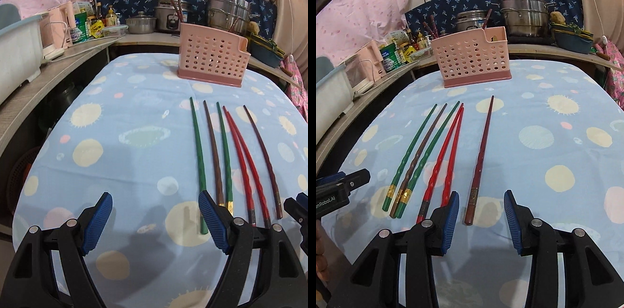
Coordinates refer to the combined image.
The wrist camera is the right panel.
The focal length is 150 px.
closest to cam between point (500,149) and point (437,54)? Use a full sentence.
Weighing point (500,149) against point (437,54) for camera distance, the nearer is point (500,149).
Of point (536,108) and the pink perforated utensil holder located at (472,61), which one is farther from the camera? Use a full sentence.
Of the pink perforated utensil holder located at (472,61) and point (536,108), the camera is farther from the pink perforated utensil holder located at (472,61).
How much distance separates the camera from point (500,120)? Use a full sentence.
The picture puts point (500,120) at a depth of 222mm.
